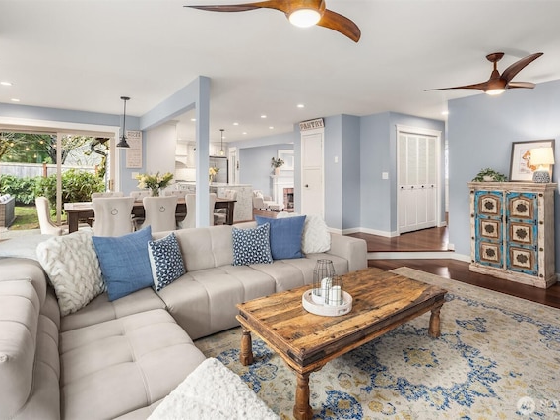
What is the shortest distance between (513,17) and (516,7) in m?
0.16

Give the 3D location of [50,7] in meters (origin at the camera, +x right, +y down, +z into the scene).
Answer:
(-1.77, -1.57, 2.50)

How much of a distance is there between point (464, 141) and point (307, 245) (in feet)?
10.4

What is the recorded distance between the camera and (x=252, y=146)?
10.4m

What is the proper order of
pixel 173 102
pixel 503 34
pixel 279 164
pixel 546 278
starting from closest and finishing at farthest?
pixel 503 34, pixel 546 278, pixel 173 102, pixel 279 164

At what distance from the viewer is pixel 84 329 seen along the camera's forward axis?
1.85 m

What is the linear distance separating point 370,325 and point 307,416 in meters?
0.59

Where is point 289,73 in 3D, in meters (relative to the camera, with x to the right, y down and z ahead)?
(0.12, -1.66, 3.81)

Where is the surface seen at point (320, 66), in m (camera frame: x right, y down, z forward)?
(0.46, -1.63, 3.56)

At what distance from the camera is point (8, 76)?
4186mm

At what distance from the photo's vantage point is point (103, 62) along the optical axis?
362cm

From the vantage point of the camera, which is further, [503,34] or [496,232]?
[496,232]

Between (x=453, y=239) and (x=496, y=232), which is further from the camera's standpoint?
(x=453, y=239)

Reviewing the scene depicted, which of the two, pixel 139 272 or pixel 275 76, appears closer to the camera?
pixel 139 272

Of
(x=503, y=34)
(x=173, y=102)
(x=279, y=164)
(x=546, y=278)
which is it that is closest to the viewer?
(x=503, y=34)

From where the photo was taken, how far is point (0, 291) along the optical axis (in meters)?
1.55

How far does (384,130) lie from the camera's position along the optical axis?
19.6 ft

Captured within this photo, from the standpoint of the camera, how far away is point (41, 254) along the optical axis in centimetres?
203

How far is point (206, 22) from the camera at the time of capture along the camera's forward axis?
262 centimetres

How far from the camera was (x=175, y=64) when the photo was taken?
3.60 metres

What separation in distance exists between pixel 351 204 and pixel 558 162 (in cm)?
334

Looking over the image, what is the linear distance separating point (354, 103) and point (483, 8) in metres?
3.03

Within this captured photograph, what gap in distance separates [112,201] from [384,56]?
3718mm
